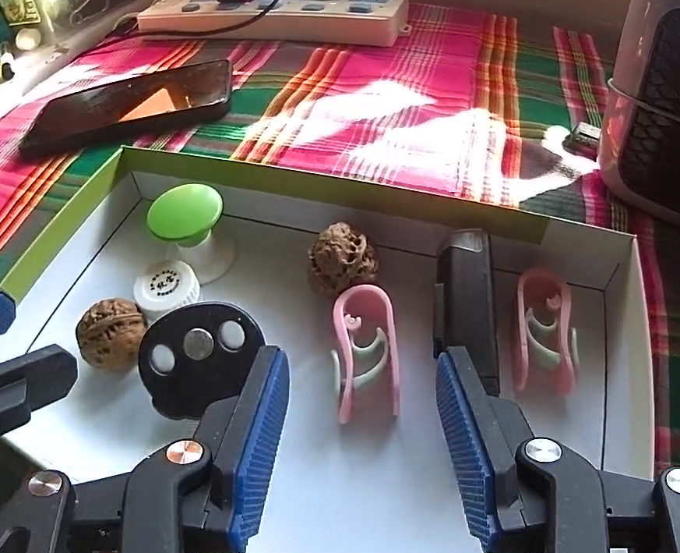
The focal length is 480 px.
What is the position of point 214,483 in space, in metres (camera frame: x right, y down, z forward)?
(-0.022, 0.036, 0.076)

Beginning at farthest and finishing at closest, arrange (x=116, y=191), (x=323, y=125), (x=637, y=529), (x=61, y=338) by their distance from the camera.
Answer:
(x=323, y=125) > (x=116, y=191) > (x=61, y=338) > (x=637, y=529)

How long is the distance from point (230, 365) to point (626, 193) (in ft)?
0.664

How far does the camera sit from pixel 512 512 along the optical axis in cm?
7.0

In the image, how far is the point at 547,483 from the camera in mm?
72

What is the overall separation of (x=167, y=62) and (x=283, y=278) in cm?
27.2

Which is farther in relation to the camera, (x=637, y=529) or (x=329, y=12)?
(x=329, y=12)

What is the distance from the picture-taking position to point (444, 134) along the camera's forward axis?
0.866ft

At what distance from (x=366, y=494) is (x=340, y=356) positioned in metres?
0.051

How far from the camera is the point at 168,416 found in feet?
0.505

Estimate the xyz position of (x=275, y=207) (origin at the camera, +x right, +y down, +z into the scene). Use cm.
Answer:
(-2.9, -3.0, 21.2)

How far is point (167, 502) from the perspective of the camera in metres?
0.068

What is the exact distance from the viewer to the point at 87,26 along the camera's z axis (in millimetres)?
456

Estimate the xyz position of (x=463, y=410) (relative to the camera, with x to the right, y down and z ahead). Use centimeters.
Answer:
(2.5, 2.8, 9.5)

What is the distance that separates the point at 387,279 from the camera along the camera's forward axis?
0.199 meters

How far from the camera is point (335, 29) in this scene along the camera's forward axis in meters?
0.346

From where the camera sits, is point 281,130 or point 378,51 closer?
point 281,130

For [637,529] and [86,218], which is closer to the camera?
[637,529]

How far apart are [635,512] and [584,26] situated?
1.559 ft

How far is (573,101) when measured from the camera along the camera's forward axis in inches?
11.57

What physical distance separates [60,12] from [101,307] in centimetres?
46.8

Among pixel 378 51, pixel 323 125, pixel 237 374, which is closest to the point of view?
pixel 237 374
